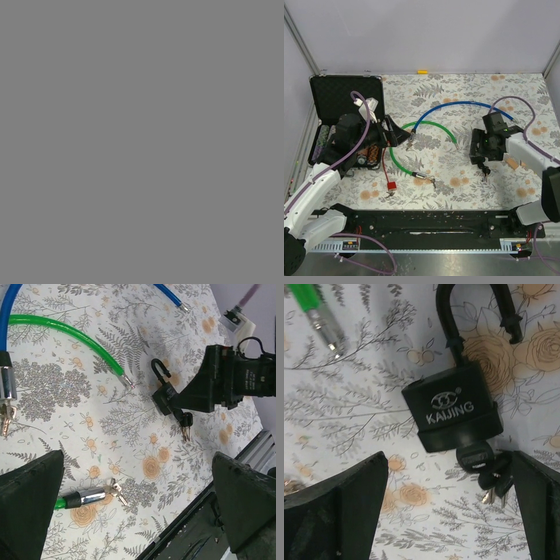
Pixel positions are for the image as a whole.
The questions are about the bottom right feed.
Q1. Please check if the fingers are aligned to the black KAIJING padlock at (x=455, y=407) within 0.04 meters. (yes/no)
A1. yes

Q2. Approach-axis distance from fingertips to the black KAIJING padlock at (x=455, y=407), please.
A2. 0.025 meters

